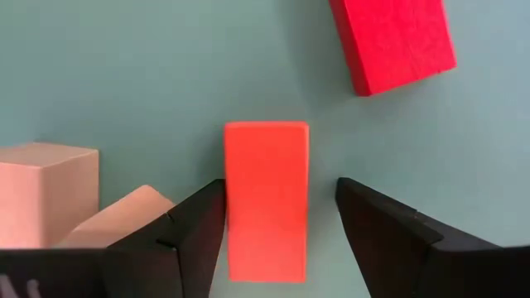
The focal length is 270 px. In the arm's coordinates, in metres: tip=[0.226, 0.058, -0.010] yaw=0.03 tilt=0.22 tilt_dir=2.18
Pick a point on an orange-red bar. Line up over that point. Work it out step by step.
Orange-red bar: pixel (267, 199)
Going straight down, the gripper lands at: (290, 192)
Offset right in the picture: about -0.009 m
Offset up in the picture: about 0.001 m
Picture right, in the arm's axes = (cos(yaw), sin(yaw)) = (cos(0.03), sin(0.03)) = (1.000, 0.030)
Picture up, in the arm's axes = (-sin(yaw), cos(yaw)) = (-0.030, 1.000)
Move = offset right * picture right + offset up * picture up = -0.009 * (1.000, 0.030) + 0.001 * (-0.030, 1.000) = (-0.009, 0.001) m
New position = tip + move = (0.226, 0.058) + (-0.009, 0.001) = (0.217, 0.059) m
Length of the move = sqrt((-0.009)^2 + 0.001^2) = 0.009 m
Lined up before the move (within 0.02 m)? 0.009 < 0.02, so yes
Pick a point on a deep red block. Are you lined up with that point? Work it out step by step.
Deep red block: pixel (393, 41)
Going straight down, the gripper lands at: (290, 192)
Offset right in the picture: about 0.033 m
Offset up in the picture: about 0.056 m
Picture right, in the arm's axes = (cos(yaw), sin(yaw)) = (cos(0.03), sin(0.03)) = (1.000, 0.030)
Picture up, in the arm's axes = (-sin(yaw), cos(yaw)) = (-0.030, 1.000)
Move = offset right * picture right + offset up * picture up = 0.033 * (1.000, 0.030) + 0.056 * (-0.030, 1.000) = (0.031, 0.057) m
New position = tip + move = (0.226, 0.058) + (0.031, 0.057) = (0.257, 0.115) m
Length of the move = sqrt(0.031^2 + 0.057^2) = 0.065 m
Lined up (within 0.02 m)? 0.065 >= 0.02, so no
